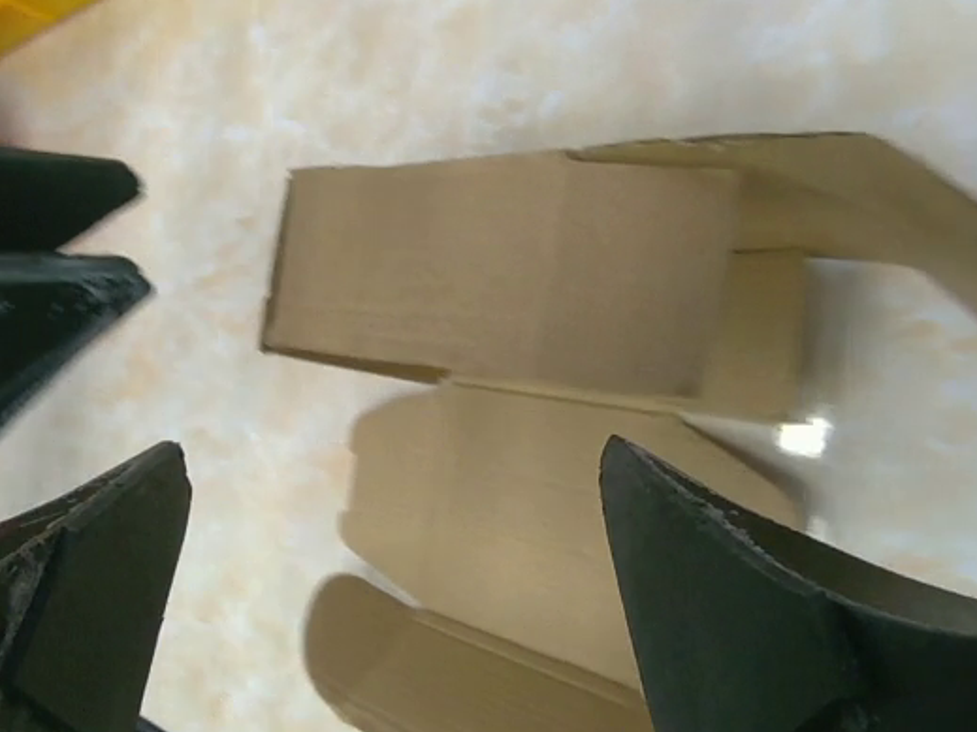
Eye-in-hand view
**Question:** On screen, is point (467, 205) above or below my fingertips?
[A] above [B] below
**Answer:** A

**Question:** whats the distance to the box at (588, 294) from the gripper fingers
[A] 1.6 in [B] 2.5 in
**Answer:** B

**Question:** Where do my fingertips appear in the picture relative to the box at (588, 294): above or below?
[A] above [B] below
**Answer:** B

